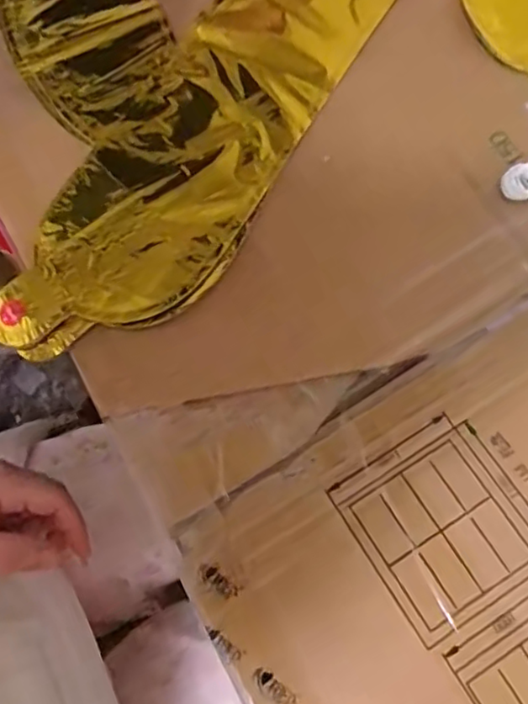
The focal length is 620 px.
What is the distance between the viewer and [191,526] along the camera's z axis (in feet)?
1.032

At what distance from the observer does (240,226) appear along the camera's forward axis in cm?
35.5

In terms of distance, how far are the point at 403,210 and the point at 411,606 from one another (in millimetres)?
210

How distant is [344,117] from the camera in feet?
1.246

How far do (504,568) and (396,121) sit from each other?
258 mm

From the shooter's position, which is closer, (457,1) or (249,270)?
(249,270)

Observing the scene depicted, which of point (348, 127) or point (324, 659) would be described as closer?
point (324, 659)

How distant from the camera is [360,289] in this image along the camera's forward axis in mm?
342

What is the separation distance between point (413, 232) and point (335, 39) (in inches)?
5.91

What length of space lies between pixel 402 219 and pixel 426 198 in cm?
2.2

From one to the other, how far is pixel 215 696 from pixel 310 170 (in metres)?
0.328

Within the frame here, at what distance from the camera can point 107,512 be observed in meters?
0.431

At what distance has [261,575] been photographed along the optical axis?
30.4 centimetres

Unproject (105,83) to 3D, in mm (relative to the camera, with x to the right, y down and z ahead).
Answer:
(-104, -177, 392)

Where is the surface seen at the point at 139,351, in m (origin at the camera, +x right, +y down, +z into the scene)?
(-0.068, -0.001, 0.333)

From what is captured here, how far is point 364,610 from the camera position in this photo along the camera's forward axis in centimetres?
29.8

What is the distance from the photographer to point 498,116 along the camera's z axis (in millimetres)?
385

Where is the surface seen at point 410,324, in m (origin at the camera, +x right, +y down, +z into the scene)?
(0.080, -0.016, 0.338)

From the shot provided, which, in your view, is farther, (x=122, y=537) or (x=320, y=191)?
(x=122, y=537)

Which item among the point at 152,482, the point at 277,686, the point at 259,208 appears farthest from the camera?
the point at 259,208

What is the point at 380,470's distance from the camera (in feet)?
1.036

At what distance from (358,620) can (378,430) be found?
0.294 feet

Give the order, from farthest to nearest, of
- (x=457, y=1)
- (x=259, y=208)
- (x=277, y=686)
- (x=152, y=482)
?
1. (x=457, y=1)
2. (x=259, y=208)
3. (x=152, y=482)
4. (x=277, y=686)
